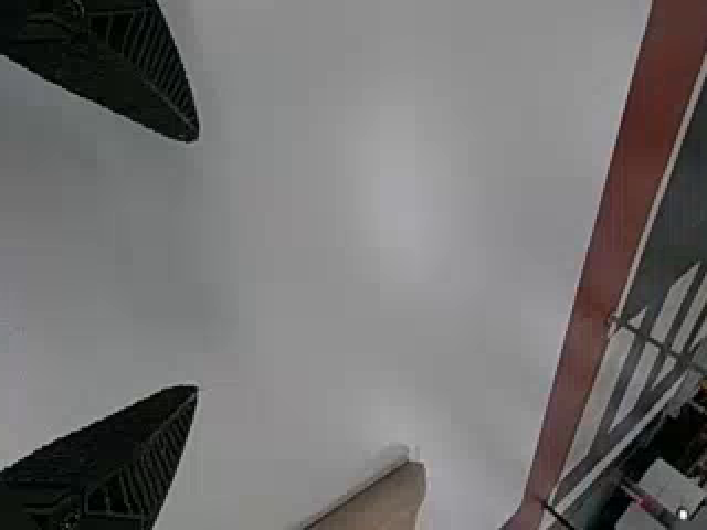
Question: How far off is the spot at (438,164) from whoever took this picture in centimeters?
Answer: ~31.9 cm

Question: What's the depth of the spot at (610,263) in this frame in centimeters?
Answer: ~288.0 cm

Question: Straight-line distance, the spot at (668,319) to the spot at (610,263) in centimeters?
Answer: ~212.1 cm

